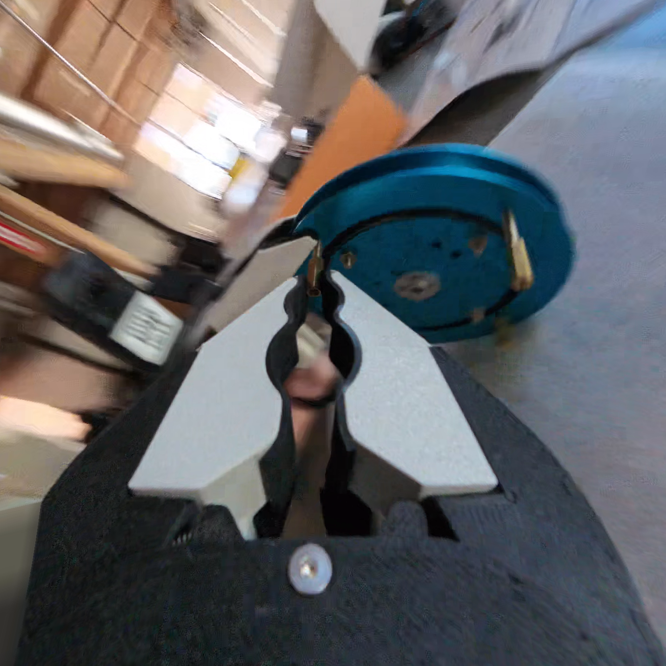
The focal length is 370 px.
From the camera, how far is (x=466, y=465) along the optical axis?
7.1cm

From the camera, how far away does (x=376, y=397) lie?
0.08m

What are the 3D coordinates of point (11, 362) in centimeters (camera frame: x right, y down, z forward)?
(-389.8, 33.8, 438.3)

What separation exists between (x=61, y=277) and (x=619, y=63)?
1.149 feet

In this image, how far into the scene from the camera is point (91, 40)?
171.31 inches

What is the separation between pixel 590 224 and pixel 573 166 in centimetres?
4.9

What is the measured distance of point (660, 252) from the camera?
15.2 centimetres

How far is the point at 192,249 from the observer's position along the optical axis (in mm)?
3367

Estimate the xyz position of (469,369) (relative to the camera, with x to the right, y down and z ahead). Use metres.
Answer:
(0.071, 0.018, 0.203)

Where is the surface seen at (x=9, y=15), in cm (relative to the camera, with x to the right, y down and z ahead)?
(-295.2, -289.4, 307.1)

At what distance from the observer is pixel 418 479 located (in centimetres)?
6.8

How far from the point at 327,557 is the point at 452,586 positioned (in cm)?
1.6

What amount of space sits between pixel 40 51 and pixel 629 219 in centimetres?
571.4

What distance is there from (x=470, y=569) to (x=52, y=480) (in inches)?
133.73

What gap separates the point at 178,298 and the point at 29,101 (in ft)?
13.61

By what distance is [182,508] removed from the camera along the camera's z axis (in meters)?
0.06

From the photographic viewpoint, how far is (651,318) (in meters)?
0.14

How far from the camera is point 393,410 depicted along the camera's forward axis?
0.263ft
